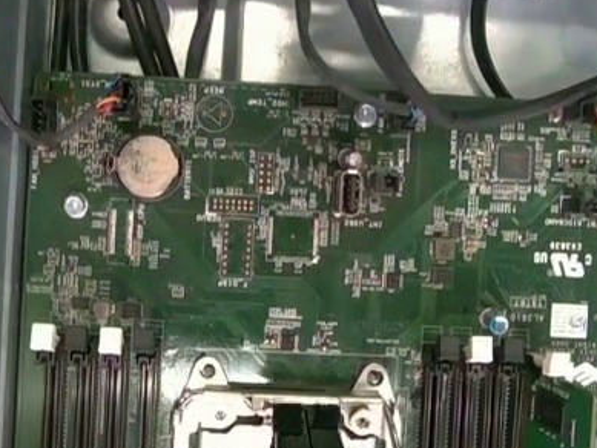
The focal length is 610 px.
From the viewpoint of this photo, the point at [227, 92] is 20 cm away.
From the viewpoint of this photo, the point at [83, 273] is 20 cm away.
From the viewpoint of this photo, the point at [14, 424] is 20 cm away.
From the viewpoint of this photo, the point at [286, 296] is 20 cm away.
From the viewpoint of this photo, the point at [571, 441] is 19 cm away.
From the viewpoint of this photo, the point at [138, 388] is 20 cm away.
